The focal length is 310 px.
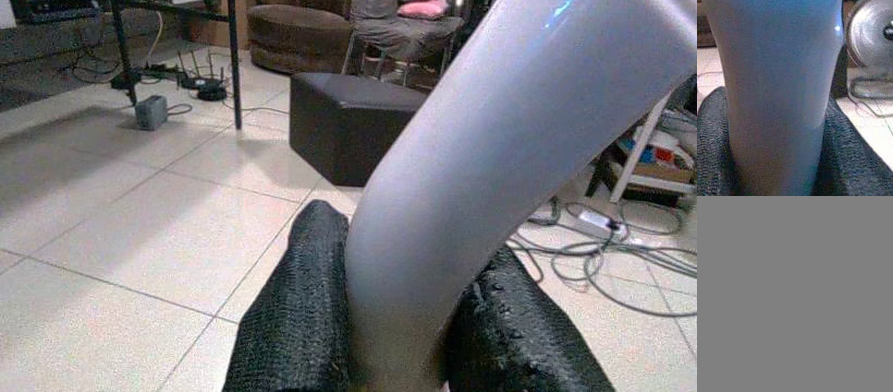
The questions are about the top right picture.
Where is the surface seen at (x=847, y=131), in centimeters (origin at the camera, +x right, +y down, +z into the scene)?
(1.1, 0.7, 7.2)

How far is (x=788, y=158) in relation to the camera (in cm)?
5.9

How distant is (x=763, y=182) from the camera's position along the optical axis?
6.2 cm

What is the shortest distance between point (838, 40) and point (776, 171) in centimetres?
2.8

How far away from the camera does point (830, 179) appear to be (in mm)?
64

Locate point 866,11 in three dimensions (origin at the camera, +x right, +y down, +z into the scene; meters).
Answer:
(0.311, -0.384, 1.410)

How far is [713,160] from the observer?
60 mm

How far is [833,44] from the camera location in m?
0.060

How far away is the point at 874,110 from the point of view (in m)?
1.364

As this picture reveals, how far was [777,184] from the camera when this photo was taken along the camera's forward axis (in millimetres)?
61

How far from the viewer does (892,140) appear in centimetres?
118.5

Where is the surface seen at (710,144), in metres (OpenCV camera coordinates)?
(-0.018, 0.010, 0.063)

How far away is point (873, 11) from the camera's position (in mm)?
1404

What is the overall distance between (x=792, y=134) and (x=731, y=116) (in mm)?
12
